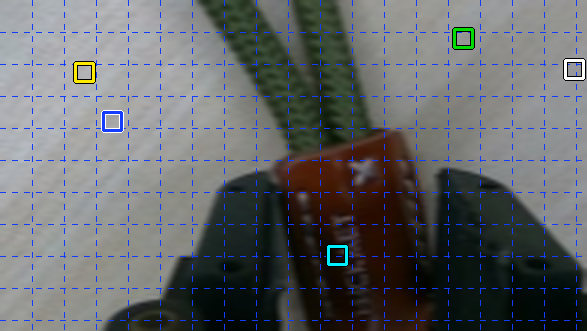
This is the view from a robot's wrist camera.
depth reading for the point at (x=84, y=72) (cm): 11.1
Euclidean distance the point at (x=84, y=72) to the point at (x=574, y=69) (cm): 8.8
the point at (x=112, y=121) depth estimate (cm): 11.3
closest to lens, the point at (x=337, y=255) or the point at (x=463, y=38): point at (x=337, y=255)
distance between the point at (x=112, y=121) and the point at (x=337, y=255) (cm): 5.1
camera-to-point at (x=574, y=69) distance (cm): 11.0
